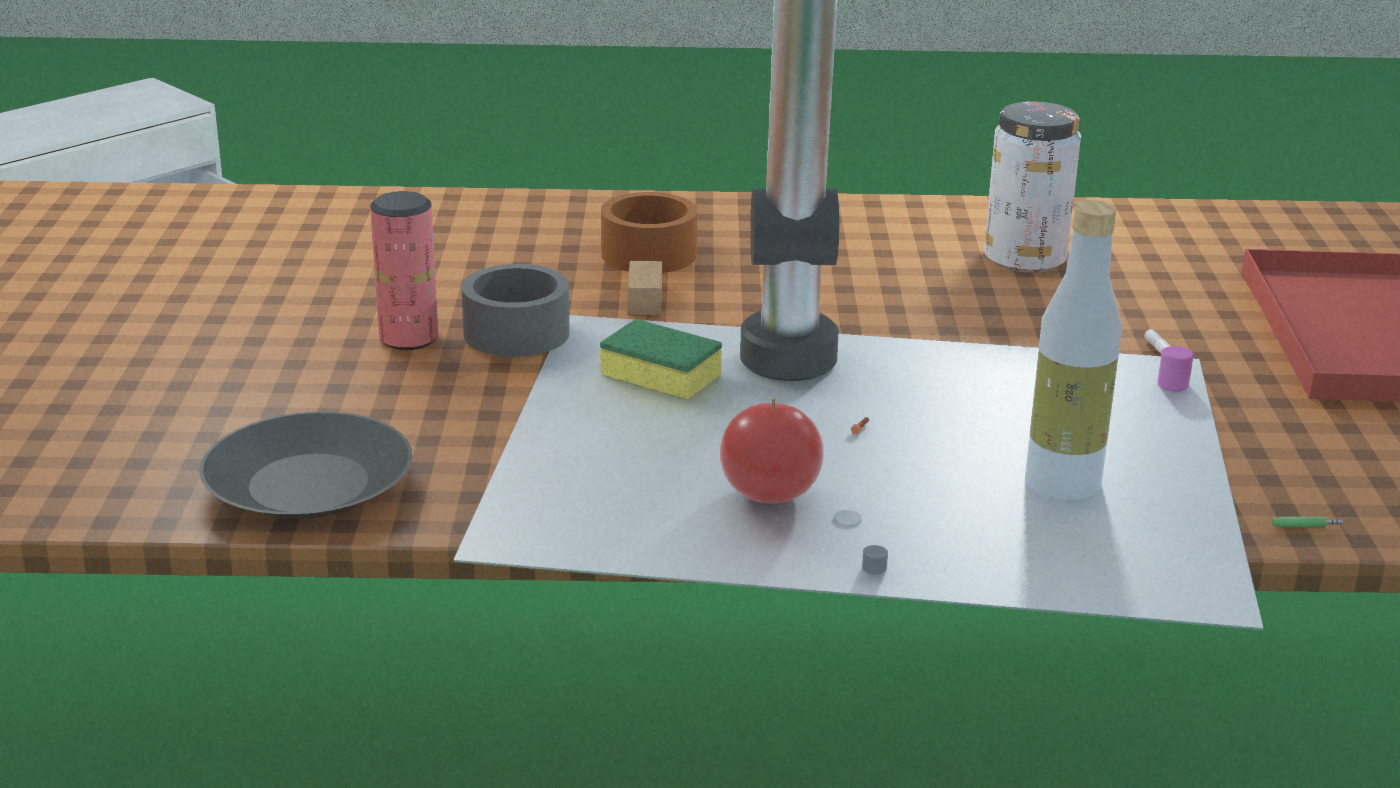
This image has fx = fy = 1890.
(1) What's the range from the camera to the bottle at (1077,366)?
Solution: The depth is 1.41 metres.
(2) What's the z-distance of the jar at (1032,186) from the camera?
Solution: Roughly 1.82 metres.
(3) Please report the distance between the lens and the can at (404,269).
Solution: Roughly 1.65 metres.
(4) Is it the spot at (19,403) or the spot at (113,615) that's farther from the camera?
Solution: Farther: the spot at (113,615)
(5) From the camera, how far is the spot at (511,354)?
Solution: Estimated at 1.67 metres.
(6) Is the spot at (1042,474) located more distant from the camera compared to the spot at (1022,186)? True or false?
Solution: False.
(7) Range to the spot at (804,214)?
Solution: I'd estimate 1.58 metres.
